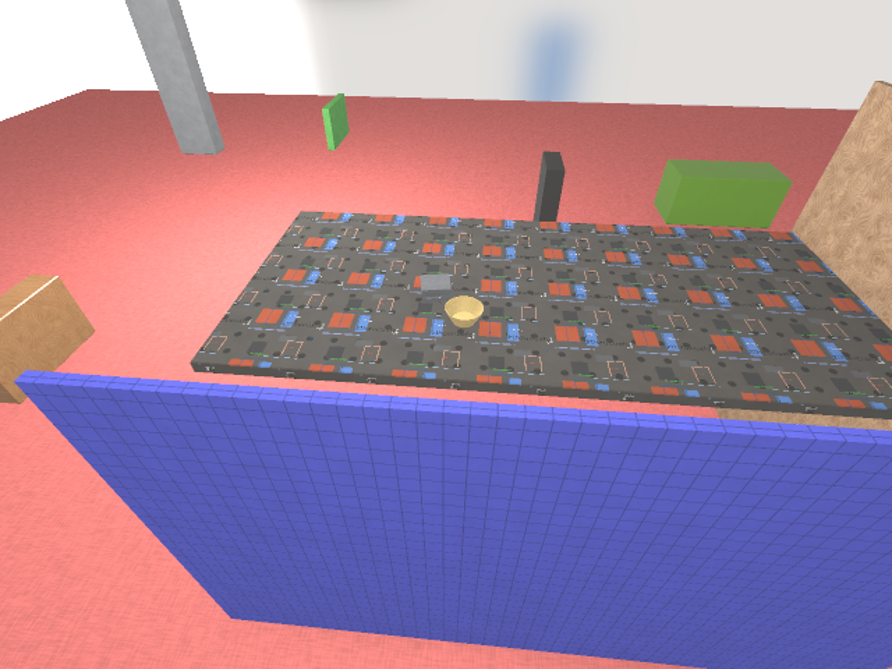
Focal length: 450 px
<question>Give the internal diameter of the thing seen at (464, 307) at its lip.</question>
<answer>about 81 mm</answer>
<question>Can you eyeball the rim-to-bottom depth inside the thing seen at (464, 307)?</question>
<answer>about 32 mm</answer>
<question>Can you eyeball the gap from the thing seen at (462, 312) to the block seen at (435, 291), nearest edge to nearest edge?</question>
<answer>about 34 mm</answer>
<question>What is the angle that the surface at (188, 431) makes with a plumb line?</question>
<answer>about 0°</answer>
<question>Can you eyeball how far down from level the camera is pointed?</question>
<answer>about 41°</answer>
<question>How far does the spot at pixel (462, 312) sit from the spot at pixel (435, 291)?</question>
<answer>about 80 mm</answer>
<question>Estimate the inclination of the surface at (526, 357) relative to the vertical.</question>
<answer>about 90°</answer>
